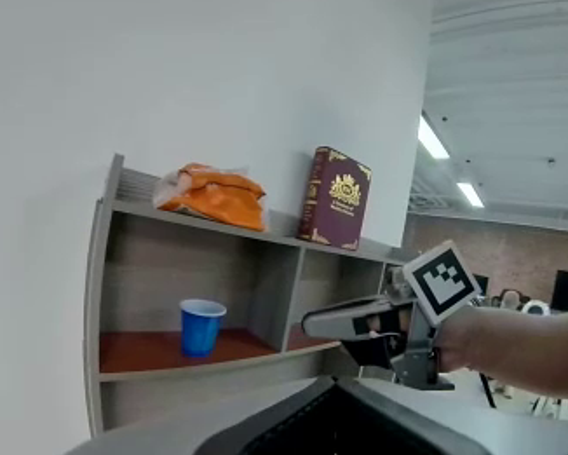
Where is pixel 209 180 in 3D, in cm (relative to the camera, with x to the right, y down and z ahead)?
(-11.0, -7.0, 39.1)

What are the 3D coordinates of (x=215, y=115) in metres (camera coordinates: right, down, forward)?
(-0.134, -0.212, 0.489)

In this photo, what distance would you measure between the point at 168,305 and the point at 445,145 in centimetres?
271.4

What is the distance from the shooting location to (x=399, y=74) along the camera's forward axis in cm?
89.3

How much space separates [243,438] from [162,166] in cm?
46.0

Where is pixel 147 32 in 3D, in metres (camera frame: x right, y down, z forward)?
(-0.247, -0.338, 0.392)

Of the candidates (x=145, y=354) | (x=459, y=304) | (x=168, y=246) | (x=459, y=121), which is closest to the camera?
(x=459, y=304)

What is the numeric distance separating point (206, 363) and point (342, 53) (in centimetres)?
82.6

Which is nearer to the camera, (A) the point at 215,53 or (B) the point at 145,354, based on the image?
(B) the point at 145,354

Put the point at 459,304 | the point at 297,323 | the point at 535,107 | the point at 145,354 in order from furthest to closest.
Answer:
the point at 535,107 → the point at 297,323 → the point at 145,354 → the point at 459,304

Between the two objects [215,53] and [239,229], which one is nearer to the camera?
[239,229]

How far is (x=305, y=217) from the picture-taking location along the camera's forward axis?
1.957ft

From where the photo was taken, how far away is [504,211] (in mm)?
3824

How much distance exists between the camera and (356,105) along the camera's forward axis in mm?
742

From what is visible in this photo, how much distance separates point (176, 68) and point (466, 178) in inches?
175.72

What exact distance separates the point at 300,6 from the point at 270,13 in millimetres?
110

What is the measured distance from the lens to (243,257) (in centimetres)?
55.5

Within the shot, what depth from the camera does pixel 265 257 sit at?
1.806 feet

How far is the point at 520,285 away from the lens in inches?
135.56

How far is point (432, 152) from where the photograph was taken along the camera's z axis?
2.41 metres

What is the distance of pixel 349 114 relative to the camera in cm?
72.5

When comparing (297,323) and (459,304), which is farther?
(297,323)

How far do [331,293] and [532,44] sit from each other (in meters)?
2.15
